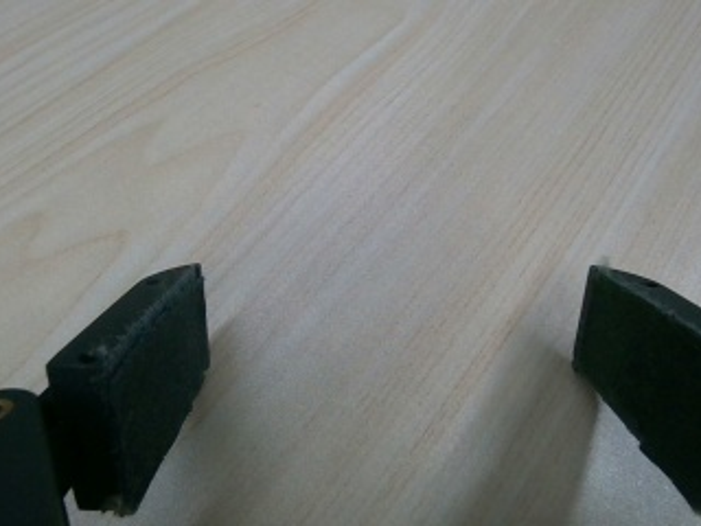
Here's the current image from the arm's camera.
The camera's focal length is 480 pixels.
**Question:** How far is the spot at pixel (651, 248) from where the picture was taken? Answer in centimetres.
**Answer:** 11.6

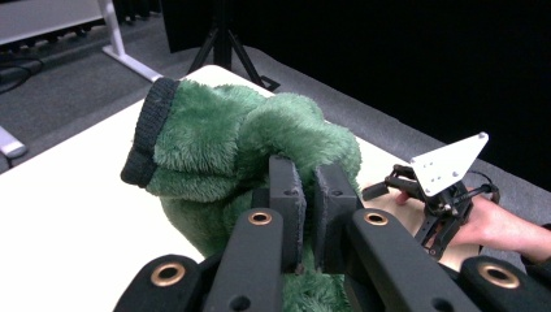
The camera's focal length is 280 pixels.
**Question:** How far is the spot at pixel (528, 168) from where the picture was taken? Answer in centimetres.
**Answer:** 116.8

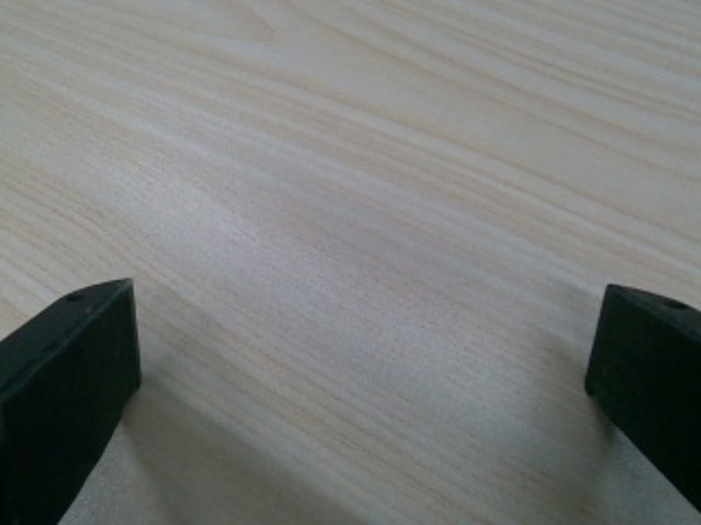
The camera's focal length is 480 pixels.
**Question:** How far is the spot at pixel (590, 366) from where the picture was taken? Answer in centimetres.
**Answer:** 9.9

